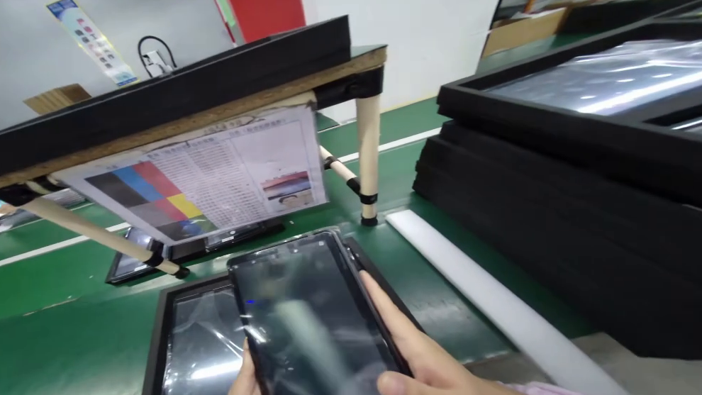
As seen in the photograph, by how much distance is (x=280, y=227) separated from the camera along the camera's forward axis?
1.762 feet

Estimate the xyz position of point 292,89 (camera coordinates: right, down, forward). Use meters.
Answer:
(-0.060, -0.148, 0.231)

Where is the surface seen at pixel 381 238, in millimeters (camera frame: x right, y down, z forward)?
(60, 121, 525)

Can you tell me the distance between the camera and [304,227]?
572 millimetres

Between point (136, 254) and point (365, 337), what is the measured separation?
43.6cm

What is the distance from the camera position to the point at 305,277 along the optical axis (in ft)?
0.71

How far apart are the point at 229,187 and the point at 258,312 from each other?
21.8cm

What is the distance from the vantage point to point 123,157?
0.19 m

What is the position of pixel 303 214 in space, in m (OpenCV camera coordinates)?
(-0.125, 0.060, 0.582)

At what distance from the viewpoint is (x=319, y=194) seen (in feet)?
1.24

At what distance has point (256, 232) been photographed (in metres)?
0.51

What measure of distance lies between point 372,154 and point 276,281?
10.59 inches

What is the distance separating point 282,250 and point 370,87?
0.26 m

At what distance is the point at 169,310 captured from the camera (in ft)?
1.12

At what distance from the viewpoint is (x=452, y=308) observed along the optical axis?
0.40 metres

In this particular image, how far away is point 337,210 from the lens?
61.7cm
